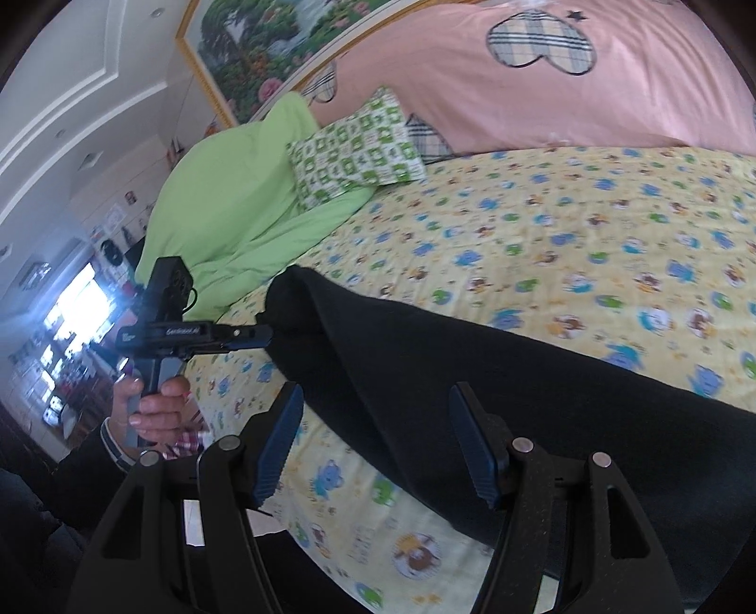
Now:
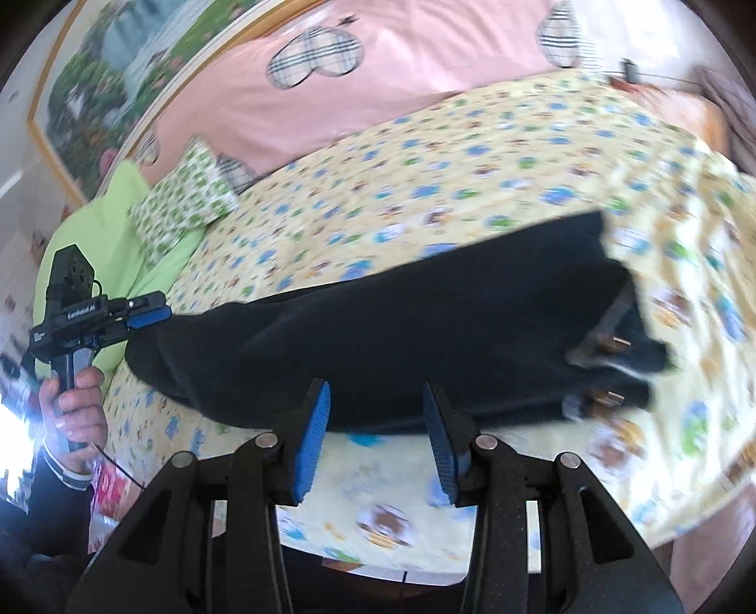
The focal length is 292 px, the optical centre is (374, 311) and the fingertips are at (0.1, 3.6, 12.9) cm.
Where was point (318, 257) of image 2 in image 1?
[557, 303]
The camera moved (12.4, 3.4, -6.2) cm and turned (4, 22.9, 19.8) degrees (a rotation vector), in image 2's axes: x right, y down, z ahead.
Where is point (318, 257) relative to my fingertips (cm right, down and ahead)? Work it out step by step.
In image 1: (557, 303)
Lens distortion: too large to triangulate
Depth ≈ 33.2 cm
Right of the camera ≈ -6.6 cm
Down from the camera ≈ -6.3 cm
Offset = (right, down, depth) − fingertips = (-6.6, -6.3, 33.2) − (0.1, 3.6, 12.9) = (-6.7, -9.9, 20.3) cm
Between the fingers? no
